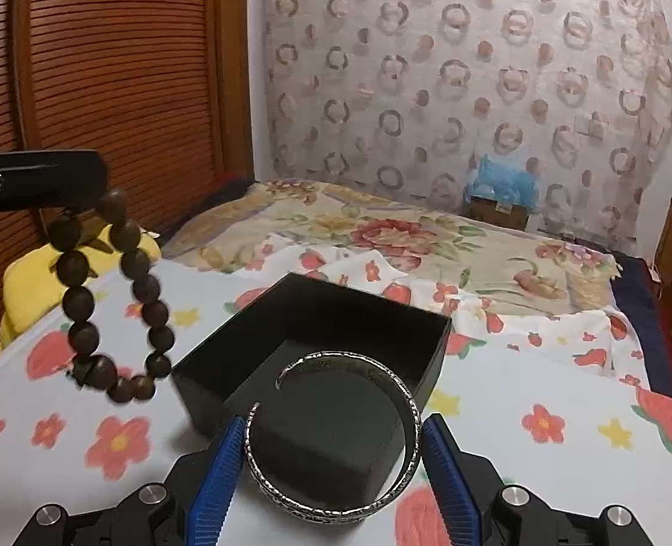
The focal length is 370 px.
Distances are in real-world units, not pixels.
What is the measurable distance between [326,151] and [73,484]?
217.3 centimetres

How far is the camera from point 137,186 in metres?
0.982

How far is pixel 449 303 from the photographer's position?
0.694 m

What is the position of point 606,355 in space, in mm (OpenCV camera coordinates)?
(535, 140, 583)

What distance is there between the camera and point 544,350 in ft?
2.123

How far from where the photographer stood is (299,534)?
0.162m

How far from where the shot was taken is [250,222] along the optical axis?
3.698 ft

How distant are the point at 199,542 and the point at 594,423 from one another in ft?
0.896

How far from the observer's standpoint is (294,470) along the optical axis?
0.168 m

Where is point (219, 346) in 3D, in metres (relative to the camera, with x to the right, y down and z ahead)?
(-0.074, 0.045, 0.227)

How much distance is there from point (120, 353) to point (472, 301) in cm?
63.3

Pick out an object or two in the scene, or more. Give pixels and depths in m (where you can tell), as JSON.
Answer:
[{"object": "bed", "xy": [397, 236], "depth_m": 1.170}, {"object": "bangle", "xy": [336, 435]}, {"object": "worktop", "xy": [547, 466], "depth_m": 0.188}, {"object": "bead bracelet", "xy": [118, 296]}]

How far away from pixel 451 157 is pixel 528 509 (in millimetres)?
2048

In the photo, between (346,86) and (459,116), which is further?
(346,86)

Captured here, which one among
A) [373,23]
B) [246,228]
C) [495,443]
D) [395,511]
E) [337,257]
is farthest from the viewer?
[373,23]

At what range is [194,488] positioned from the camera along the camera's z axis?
0.241 ft

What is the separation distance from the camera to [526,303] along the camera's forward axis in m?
0.859

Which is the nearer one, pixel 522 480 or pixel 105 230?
pixel 522 480
